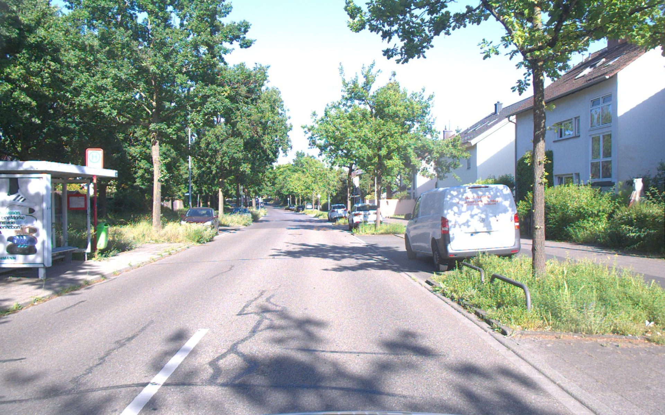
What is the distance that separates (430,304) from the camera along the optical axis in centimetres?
873

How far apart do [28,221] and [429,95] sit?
2189 cm

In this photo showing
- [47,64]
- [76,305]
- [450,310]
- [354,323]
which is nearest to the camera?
[354,323]

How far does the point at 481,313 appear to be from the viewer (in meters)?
7.89

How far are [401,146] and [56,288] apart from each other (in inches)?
764

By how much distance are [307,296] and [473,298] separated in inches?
107

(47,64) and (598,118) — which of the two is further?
(598,118)

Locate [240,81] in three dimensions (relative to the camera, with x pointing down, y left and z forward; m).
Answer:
(-4.94, 4.10, 23.64)

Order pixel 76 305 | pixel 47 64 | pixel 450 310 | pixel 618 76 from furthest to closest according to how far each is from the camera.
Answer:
pixel 618 76 > pixel 47 64 > pixel 76 305 > pixel 450 310

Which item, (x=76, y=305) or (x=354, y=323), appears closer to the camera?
(x=354, y=323)

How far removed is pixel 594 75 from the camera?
1112 inches

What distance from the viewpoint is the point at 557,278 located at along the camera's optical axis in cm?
812

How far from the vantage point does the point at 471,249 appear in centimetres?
1244

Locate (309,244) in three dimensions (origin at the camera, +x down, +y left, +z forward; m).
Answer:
(1.52, 1.14, 22.20)

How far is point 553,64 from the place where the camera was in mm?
9136

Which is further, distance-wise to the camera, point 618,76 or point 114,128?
point 114,128

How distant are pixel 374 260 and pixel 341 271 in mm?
2825

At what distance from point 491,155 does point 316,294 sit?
128ft

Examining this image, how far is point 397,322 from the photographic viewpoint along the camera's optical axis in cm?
745

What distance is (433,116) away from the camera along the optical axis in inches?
1169

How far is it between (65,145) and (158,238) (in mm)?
13788

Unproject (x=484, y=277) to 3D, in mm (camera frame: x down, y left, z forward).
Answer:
(1187, -2480, 9495)

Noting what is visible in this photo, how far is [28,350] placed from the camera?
6.34 metres
